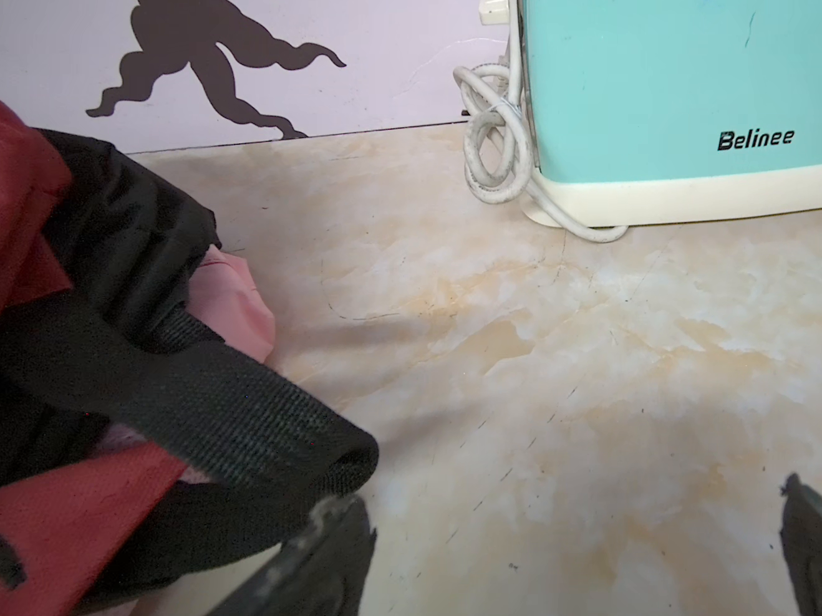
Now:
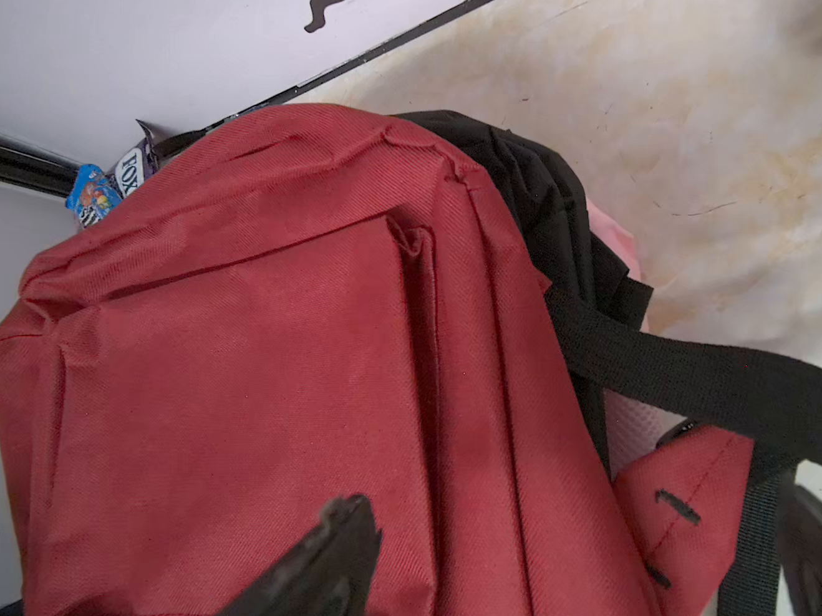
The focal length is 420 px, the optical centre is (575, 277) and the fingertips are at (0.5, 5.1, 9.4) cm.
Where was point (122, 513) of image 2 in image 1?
out of view
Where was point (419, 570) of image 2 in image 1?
out of view
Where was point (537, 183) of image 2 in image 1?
[127, 200]
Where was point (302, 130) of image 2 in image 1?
out of view
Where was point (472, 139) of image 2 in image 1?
[81, 149]
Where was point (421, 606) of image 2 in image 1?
out of view
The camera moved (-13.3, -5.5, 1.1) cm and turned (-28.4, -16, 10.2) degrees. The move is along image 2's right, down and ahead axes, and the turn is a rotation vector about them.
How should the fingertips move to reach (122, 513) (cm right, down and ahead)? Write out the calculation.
Same point in image 1: out of view, so can't triangulate
Depth by eye ≈ 21.1 cm
Right of the camera ≈ -22.8 cm
Down from the camera ≈ 11.1 cm
From the fingertips = (right, down, depth) - fingertips = (-22.8, 11.1, 21.1) - (0.5, 5.1, 9.4) = (-23.3, 6.0, 11.7) cm
Between the fingers? no
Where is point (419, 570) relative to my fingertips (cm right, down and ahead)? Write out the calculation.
Same point in image 1: out of view, so can't triangulate
Depth by eye ≈ 14.6 cm
Right of the camera ≈ -5.4 cm
Down from the camera ≈ 9.5 cm
From the fingertips = (right, down, depth) - fingertips = (-5.4, 9.5, 14.6) - (0.5, 5.1, 9.4) = (-5.9, 4.4, 5.2) cm
Between the fingers? no
